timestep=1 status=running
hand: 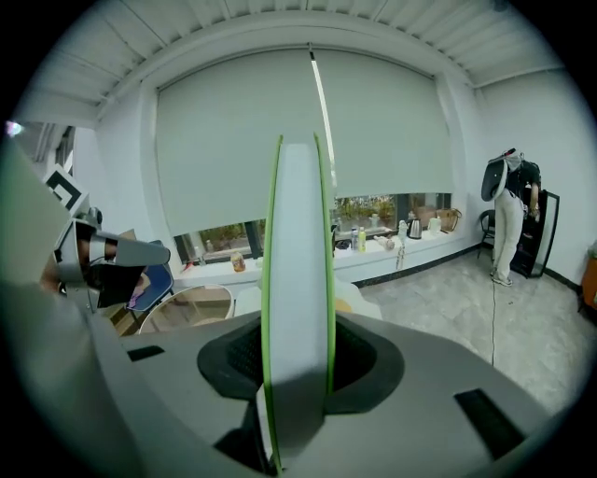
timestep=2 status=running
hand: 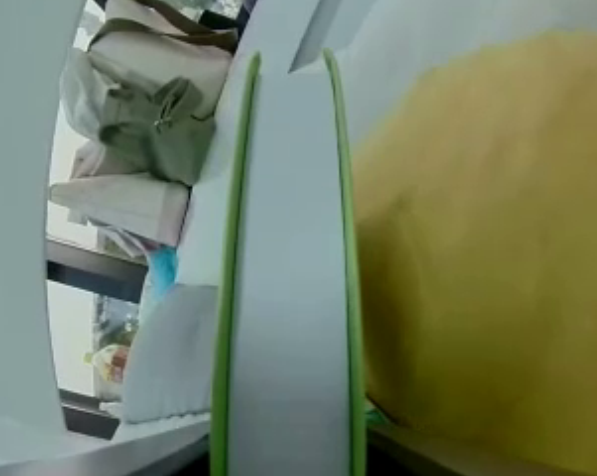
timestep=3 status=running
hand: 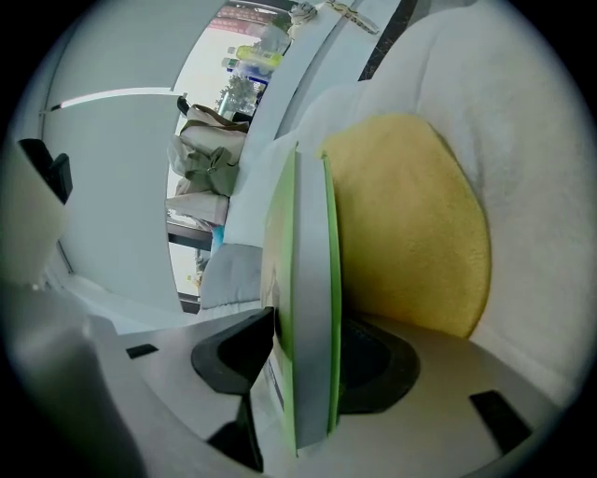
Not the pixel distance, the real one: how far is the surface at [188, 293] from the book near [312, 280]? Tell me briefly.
About 174.5 cm, straight-line.
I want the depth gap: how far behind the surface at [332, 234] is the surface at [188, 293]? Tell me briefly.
About 112.7 cm further away.
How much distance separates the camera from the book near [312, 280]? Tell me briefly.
It's 8.1 cm away.
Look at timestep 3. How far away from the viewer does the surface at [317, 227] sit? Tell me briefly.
Around 9.2 cm.
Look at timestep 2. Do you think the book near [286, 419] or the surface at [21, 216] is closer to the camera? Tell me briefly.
That would be the book near [286, 419].
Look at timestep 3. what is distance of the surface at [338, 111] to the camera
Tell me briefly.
The surface at [338, 111] sits about 18.4 cm away.
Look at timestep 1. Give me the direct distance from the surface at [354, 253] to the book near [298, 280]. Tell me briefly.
approx 127.3 cm
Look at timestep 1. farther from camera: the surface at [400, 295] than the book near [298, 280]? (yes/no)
yes
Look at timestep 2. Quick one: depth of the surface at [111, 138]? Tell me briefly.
Somewhere near 44.0 cm.
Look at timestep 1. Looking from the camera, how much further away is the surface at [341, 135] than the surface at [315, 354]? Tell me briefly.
It's 102.0 cm farther away.
